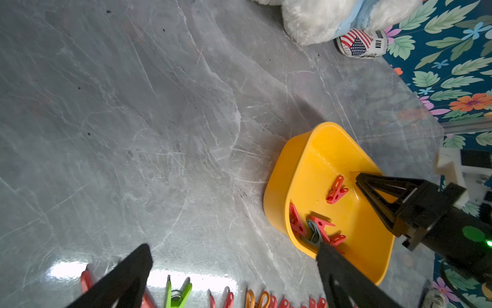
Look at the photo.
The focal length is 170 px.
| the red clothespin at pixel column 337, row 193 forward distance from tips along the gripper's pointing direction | 18.1 centimeters |
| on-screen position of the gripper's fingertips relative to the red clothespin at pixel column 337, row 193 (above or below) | below |
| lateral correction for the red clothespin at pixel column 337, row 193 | right |
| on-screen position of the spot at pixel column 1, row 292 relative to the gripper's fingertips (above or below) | below |
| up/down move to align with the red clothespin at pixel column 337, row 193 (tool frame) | down by 10.6 centimeters |
